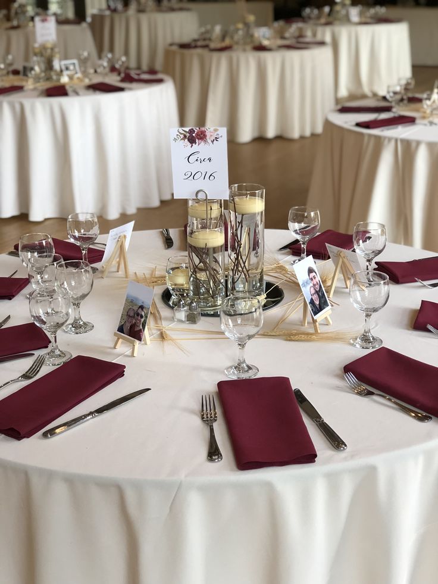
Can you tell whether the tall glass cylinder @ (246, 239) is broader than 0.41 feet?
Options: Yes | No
No
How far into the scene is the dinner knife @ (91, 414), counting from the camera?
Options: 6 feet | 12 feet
6 feet
